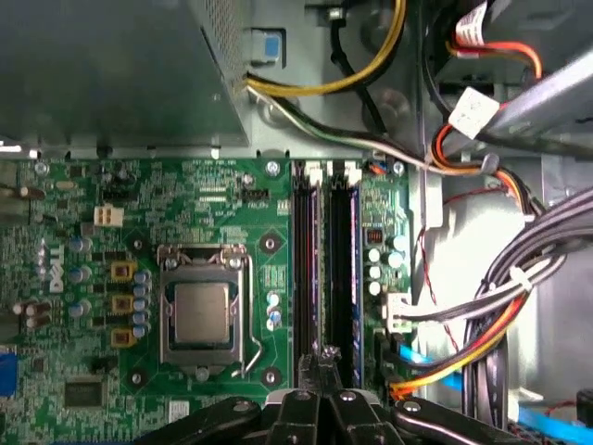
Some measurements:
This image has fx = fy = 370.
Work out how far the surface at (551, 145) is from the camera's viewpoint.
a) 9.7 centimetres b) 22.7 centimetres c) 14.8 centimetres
c) 14.8 centimetres

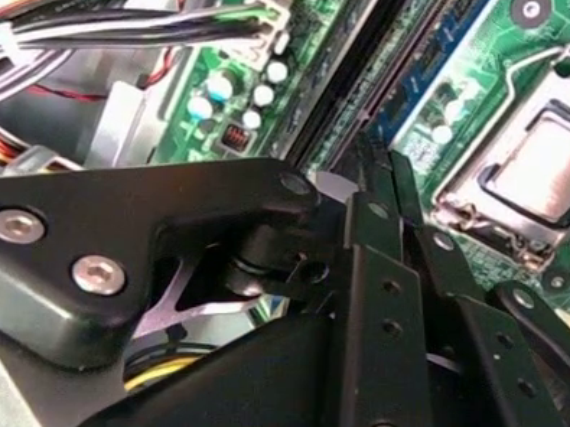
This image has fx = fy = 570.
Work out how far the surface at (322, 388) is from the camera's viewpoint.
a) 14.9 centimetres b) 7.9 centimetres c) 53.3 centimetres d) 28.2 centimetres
b) 7.9 centimetres

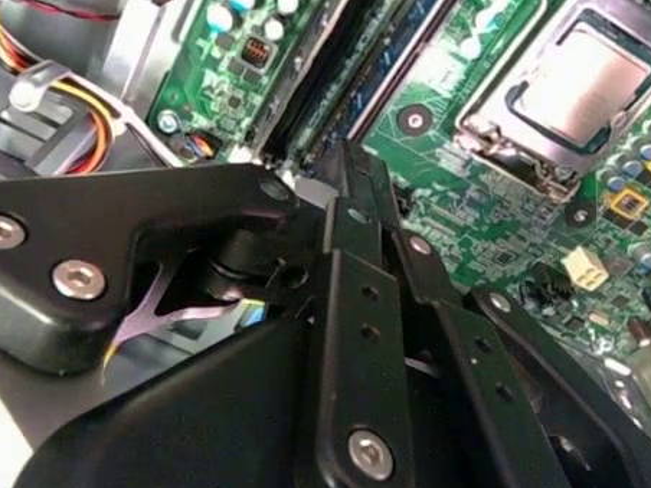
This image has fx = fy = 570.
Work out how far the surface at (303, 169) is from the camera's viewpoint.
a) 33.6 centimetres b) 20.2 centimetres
b) 20.2 centimetres

